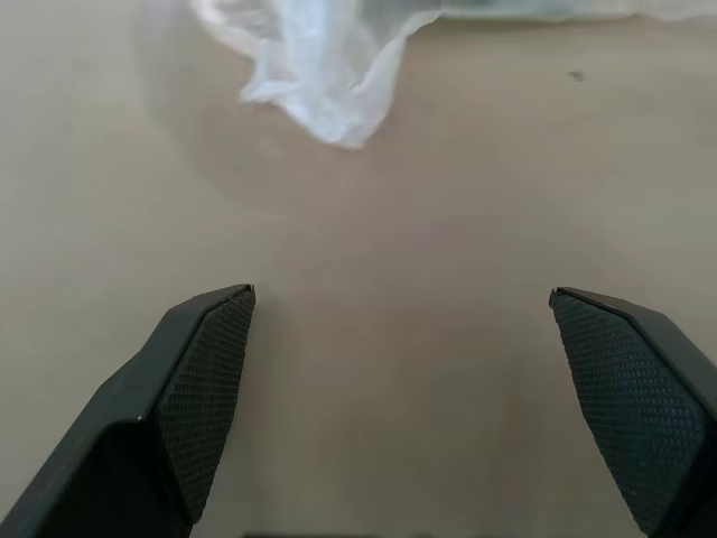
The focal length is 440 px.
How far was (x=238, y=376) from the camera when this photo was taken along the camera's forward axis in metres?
0.09

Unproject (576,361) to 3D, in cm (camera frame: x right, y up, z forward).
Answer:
(4.7, -1.9, 9.3)

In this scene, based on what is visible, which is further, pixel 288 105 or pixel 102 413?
pixel 288 105

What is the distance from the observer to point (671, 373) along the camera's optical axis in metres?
0.06

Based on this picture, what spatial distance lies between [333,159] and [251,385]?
71mm

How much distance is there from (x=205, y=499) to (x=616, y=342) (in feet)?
0.24

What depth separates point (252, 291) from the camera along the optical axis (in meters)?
0.10

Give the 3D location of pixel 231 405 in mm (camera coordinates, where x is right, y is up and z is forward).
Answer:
(-23, -25, 82)

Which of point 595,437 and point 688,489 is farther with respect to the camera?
point 595,437

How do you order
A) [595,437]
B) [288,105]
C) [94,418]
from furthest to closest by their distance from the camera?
[288,105]
[595,437]
[94,418]

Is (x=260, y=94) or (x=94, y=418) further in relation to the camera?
(x=260, y=94)

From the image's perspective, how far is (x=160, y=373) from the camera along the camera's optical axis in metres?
0.06

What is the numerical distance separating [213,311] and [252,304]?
0.044ft

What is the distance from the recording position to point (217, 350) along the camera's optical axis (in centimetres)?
7.9

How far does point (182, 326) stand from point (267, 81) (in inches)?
3.96

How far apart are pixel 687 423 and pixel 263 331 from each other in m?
0.08

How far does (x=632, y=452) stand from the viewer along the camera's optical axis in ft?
0.23

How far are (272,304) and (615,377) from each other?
71mm

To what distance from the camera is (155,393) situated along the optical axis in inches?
2.39

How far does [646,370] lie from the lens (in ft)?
0.22

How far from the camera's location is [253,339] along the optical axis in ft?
0.32

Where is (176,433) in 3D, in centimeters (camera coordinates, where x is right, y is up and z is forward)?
(-2.6, -2.3, 6.3)

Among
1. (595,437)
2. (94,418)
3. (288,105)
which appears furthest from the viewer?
(288,105)
